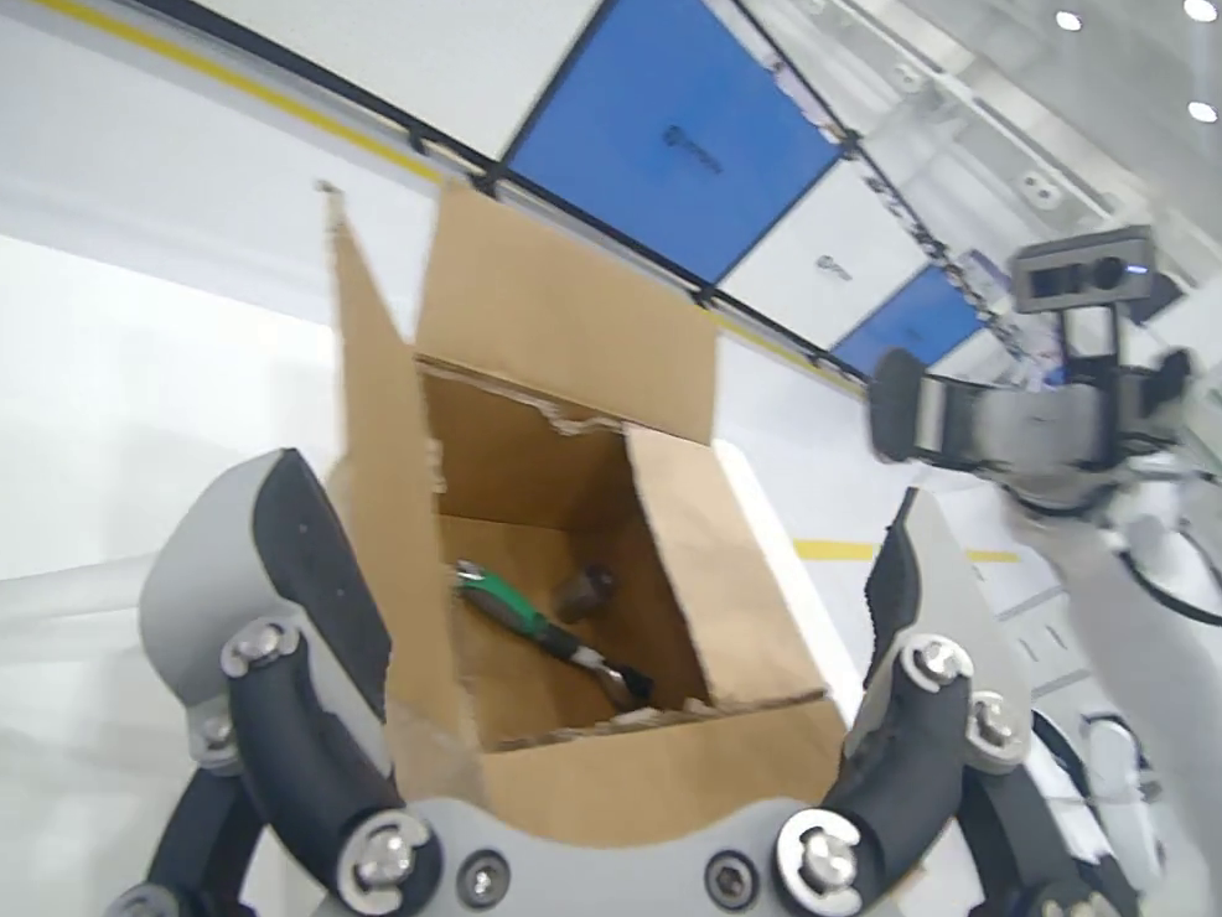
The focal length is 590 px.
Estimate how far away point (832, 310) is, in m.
3.814
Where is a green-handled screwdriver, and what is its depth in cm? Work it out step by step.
Location: (481, 587)
Edges: (455, 571), (648, 701)
Apparent size = sqrt((648 - 455)^2 + (701 - 571)^2) = 233 px
Actual size: about 19.1 cm
Depth = focal length * actual size / apparent size = 590 * 19.1 / 233 = 48.4 cm
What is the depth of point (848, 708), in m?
0.746
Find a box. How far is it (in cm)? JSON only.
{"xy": [537, 434], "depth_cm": 46.1}
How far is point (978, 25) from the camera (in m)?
4.732
